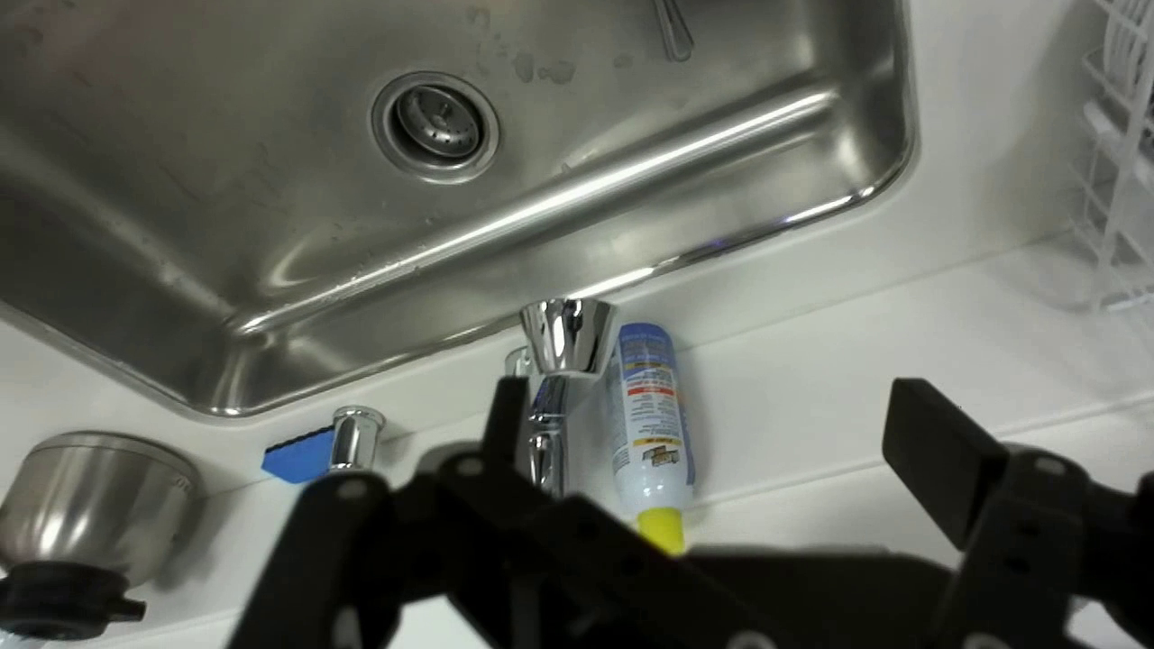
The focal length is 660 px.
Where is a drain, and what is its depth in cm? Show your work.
Pixel: (435, 118)
Edges: (376, 99), (494, 153)
Size in pixels = sqrt((494 - 376)**2 + (153 - 99)**2) = 130 px
Real size ~ 11.3 cm
Distance = focal length * real size / size in pixels = 660 * 11.3 / 130 = 57.4 cm
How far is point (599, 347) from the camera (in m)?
0.54
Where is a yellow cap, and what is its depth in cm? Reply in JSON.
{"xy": [659, 521], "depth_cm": 51.4}
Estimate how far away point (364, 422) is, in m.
0.69
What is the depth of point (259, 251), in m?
0.71
